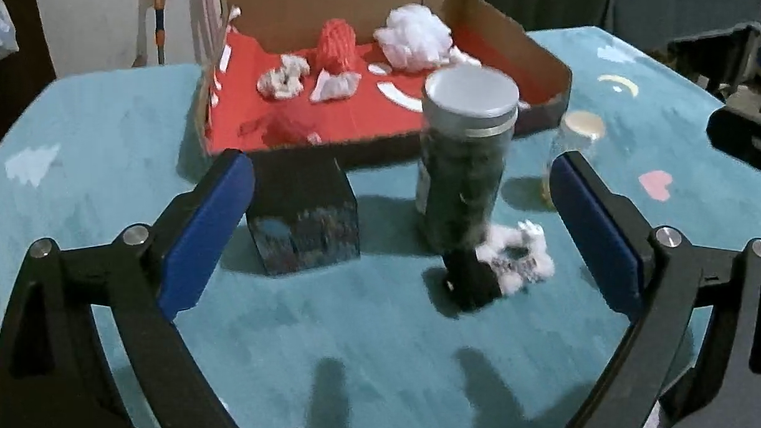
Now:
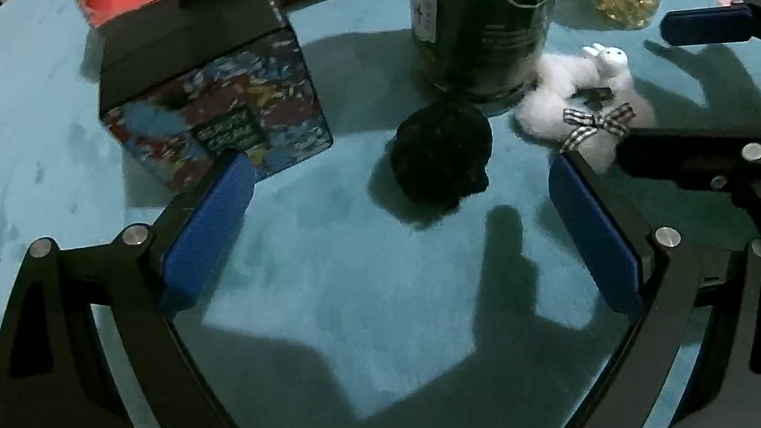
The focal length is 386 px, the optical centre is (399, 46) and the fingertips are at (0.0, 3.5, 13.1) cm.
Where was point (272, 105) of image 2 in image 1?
[335, 232]
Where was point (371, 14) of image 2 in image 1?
[393, 184]
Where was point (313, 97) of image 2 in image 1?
[356, 231]
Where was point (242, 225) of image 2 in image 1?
[300, 291]
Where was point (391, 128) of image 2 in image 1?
[394, 254]
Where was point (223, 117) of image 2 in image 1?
[309, 234]
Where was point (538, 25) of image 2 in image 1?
[482, 212]
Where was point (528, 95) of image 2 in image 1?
[476, 246]
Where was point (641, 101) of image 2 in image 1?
[546, 257]
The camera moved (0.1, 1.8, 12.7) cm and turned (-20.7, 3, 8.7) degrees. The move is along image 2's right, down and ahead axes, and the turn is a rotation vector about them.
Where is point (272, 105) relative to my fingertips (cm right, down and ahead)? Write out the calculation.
Same point in image 1: (335, 232)
Lens distortion: large, but it has little effect on this depth
Without the rotation = (335, 232) rotated by (20.7, -3, -8.7) degrees = (338, 89)
Disparity in x = 338 - 272 = 66 px
Pixels from centre = 338 - 399 = -61 px
Depth = (focal length · move right - pixels from centre · move ahead) / disparity = (386 · 0.1 - (-61) · 12.7) / 66 = (38.6 - (-774.7)) / 66 = 813.3 / 66 = 12.3 cm
Right of the camera ≈ -4.3 cm
Down from the camera ≈ 2.0 cm
From the fingertips = (right, down, depth) - fingertips = (-4.3, 2.0, 12.3) - (0.0, 3.5, 13.1) = (-4.3, -1.5, -0.8) cm
Between the fingers? maybe
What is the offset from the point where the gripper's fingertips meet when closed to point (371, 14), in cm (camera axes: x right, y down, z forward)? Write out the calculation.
Same point in image 1: (393, 184)
Lens distortion: too large to triangulate
Depth by eye ≈ 21.0 cm
Right of the camera = (x - centre x) · depth / focal length = (371 - 399) · 21.0 / 386 = -1.5 cm
Down from the camera = (y - centre y) · depth / focal length = (14 - 46) · 21.0 / 386 = -1.7 cm
From the fingertips = (right, down, depth) - fingertips = (-1.5, -1.7, 21.0) - (0.0, 3.5, 13.1) = (-1.5, -5.2, 7.9) cm
Between the fingers? no
